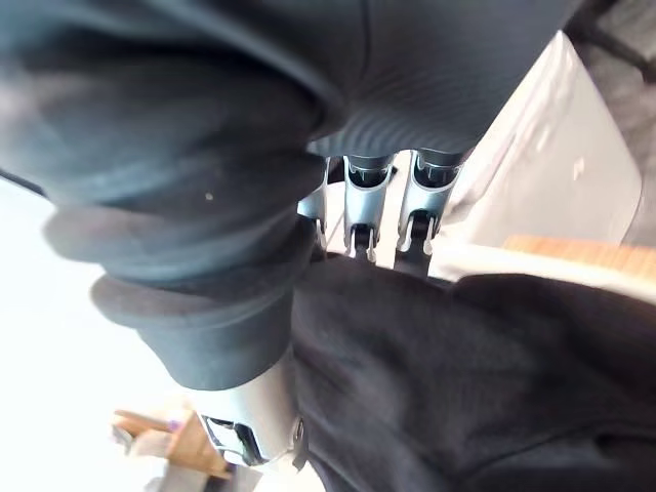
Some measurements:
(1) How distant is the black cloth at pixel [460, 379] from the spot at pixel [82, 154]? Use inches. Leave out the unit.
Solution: 5.3
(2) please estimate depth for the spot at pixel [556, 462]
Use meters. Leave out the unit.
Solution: 0.103
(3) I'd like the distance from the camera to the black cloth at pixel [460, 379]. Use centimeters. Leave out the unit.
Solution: 12.3
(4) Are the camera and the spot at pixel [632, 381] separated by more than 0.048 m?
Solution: Yes
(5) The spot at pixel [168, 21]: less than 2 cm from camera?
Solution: No
